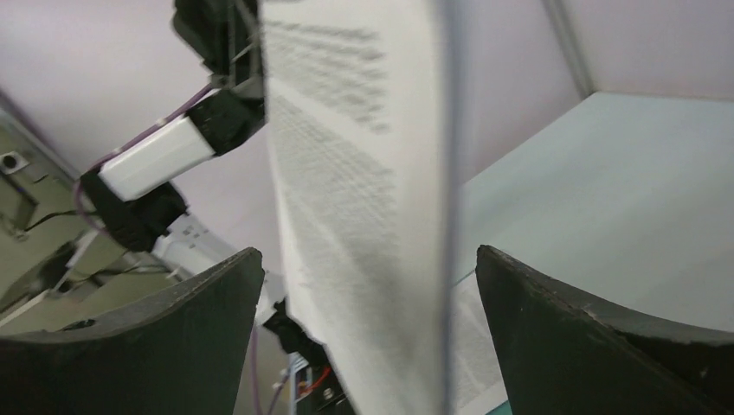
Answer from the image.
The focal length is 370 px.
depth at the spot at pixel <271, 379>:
677 mm
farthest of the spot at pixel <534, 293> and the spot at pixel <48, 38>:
the spot at pixel <48, 38>
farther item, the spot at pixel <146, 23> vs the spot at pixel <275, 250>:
the spot at pixel <275, 250>
